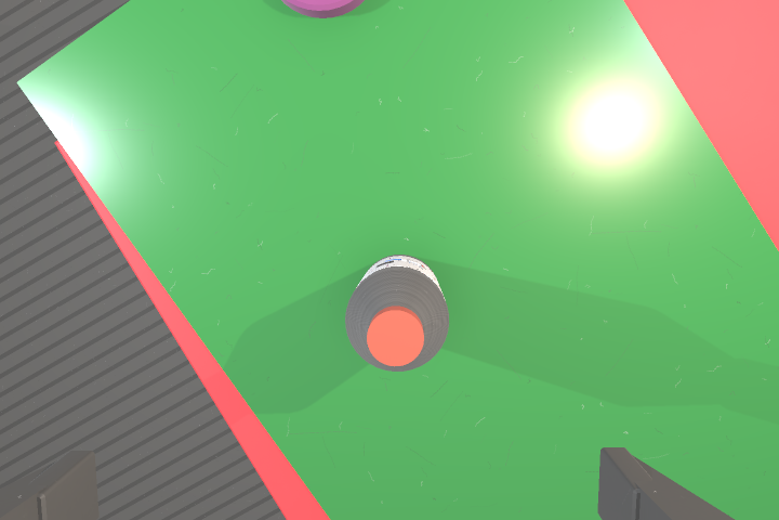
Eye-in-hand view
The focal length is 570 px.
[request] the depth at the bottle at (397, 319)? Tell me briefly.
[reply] Its depth is about 299 mm.
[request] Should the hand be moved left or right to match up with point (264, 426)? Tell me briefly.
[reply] Point (264, 426)? left.
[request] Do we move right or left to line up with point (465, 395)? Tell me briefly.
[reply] Hmm, right.
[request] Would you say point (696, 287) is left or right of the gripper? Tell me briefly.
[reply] Looks like right.
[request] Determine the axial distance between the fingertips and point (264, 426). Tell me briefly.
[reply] Roughly 335 mm.
